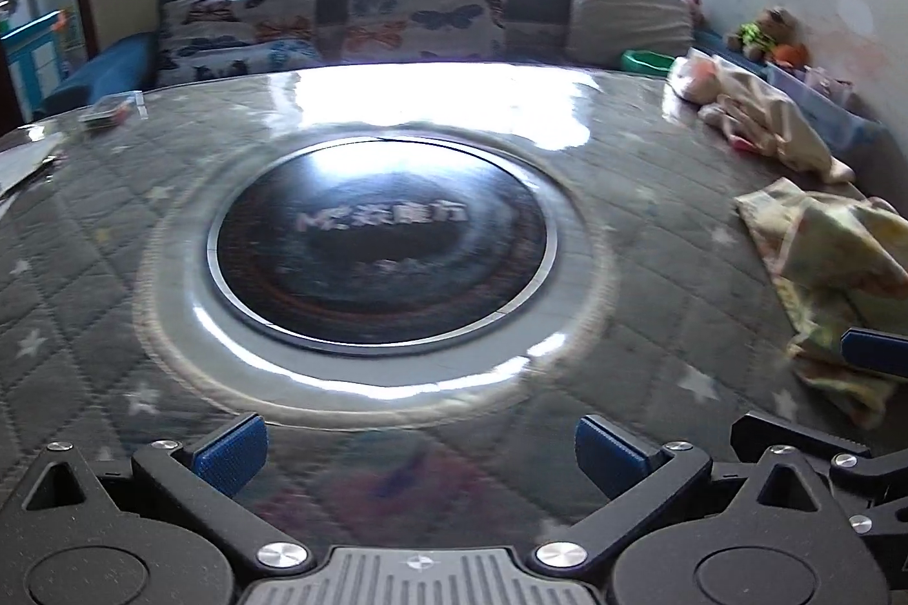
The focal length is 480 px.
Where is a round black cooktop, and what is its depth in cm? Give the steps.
Location: (356, 245)
Opposite edges: (208, 249), (555, 242)
Apparent size = √((555 − 208)² + (249 − 242)²) = 347 px
Physical size ≈ 22.3 cm
Depth = focal length × physical size / apparent size = 480 × 22.3 / 347 = 30.8 cm
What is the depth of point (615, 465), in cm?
10.9
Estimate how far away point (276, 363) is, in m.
0.227
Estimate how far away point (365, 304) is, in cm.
25.8
